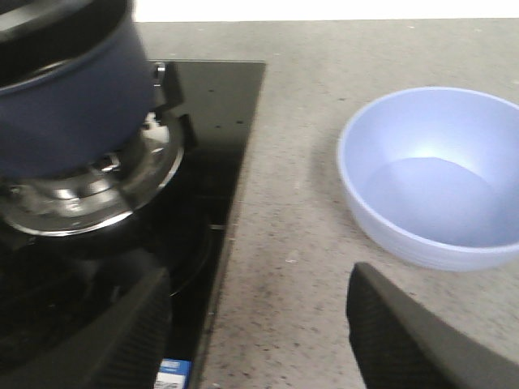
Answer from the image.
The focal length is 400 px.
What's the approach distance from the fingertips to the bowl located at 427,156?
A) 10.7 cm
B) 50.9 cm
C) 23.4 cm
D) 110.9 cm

C

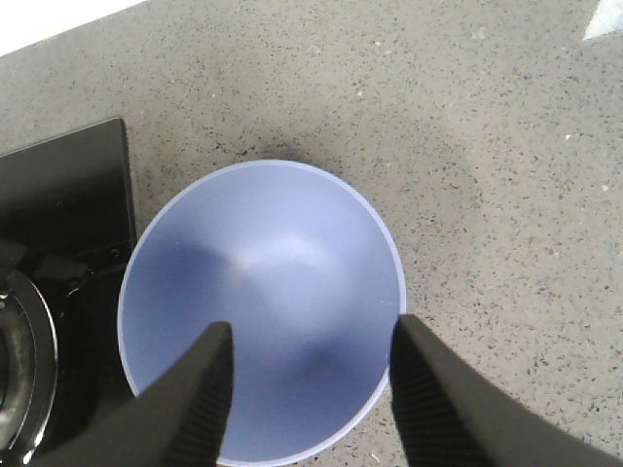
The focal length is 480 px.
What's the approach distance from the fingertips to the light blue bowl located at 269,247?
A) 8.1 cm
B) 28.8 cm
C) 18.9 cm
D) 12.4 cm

C

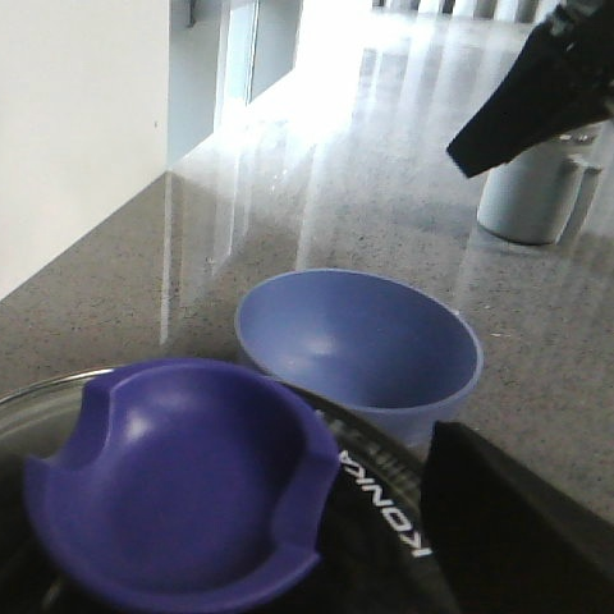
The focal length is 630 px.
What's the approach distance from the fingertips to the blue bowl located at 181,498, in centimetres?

0.8 cm.

